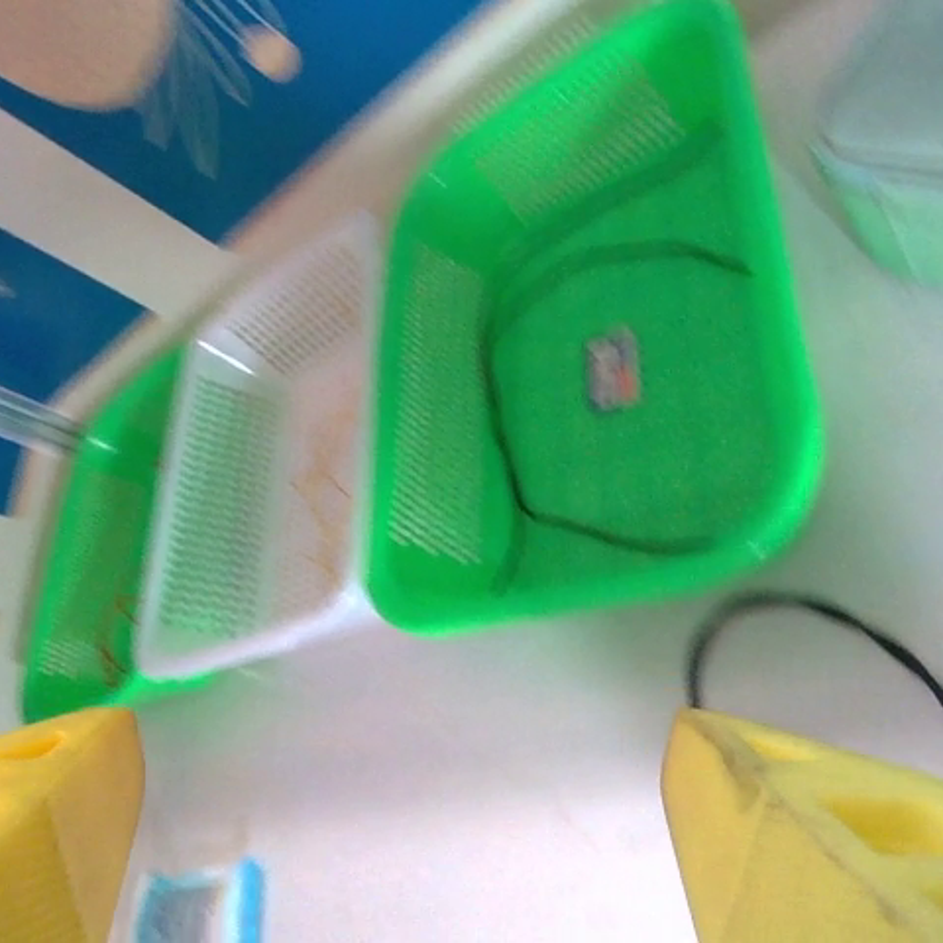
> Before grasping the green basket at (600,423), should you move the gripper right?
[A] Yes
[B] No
A
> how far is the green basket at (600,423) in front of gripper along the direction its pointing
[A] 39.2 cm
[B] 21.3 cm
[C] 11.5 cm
A
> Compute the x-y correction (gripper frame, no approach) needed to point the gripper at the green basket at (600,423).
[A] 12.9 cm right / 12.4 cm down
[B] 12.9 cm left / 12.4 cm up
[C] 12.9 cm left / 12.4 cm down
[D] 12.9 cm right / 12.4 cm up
A
